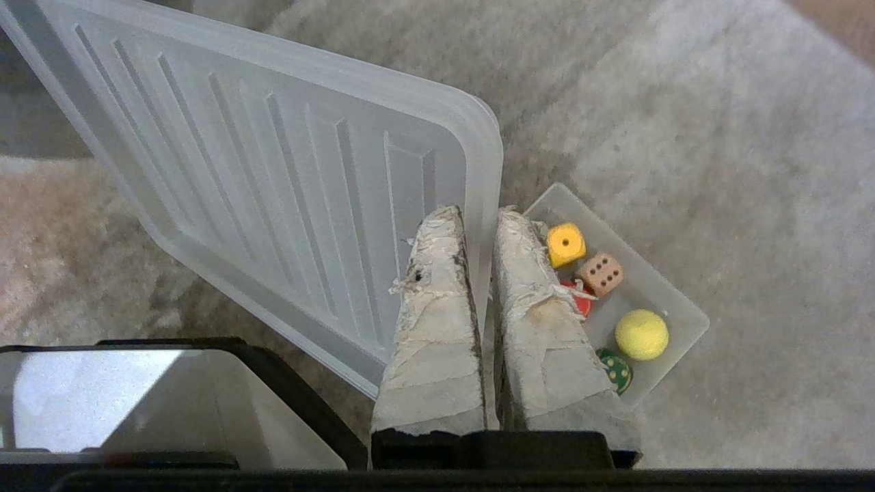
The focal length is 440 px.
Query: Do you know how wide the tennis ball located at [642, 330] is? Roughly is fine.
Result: about 6cm
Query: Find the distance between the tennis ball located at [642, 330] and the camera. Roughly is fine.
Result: about 58cm
